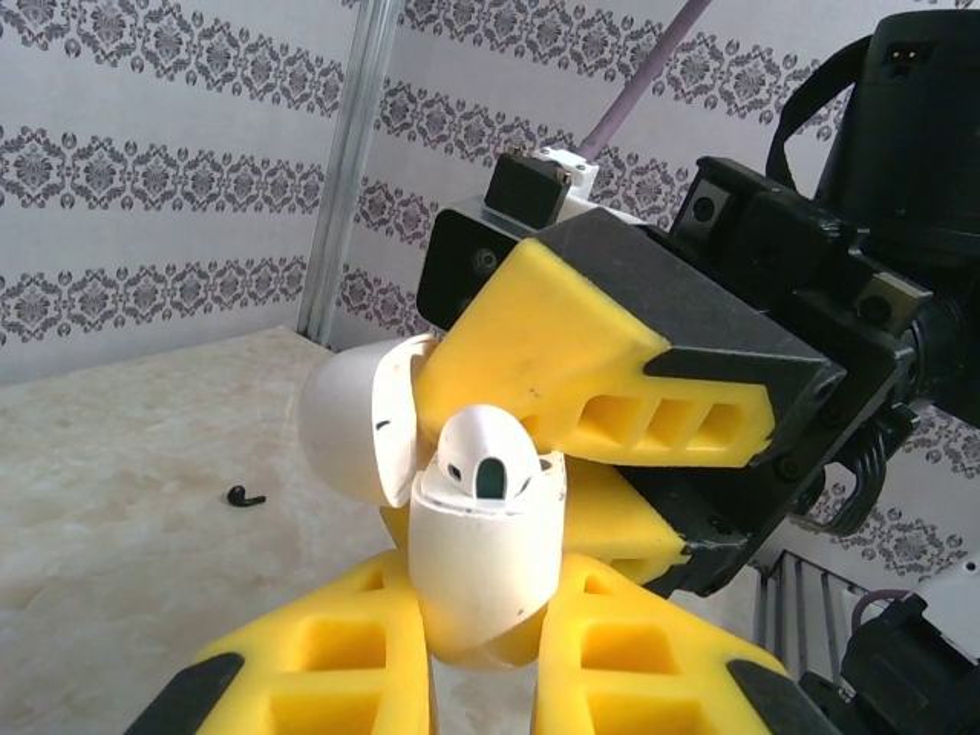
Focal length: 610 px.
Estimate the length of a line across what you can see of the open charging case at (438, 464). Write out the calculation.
Real size ≈ 4.2 cm
Edge pixels: (361, 346), (535, 611)
Size in the image = √((535 - 361)² + (611 - 346)²) = 317 px
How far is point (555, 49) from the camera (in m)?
0.71
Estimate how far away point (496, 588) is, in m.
0.07
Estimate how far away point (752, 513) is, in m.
0.14
